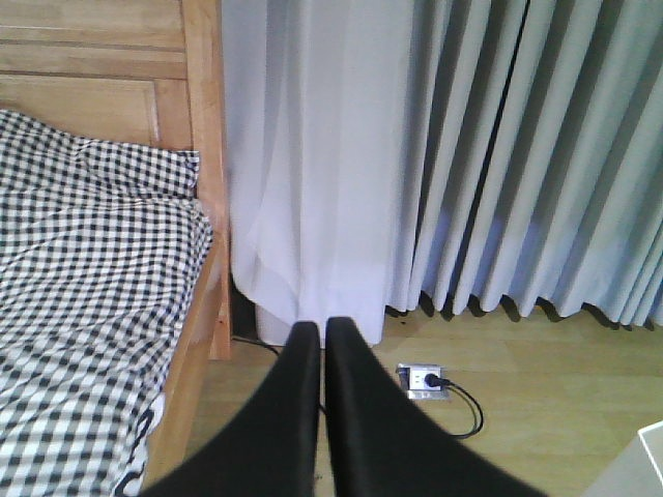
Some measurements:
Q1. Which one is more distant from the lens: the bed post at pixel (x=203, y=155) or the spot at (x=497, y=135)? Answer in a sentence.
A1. Depth comparison of the bed post at pixel (x=203, y=155) and the spot at (x=497, y=135): the farther is the spot at (x=497, y=135).

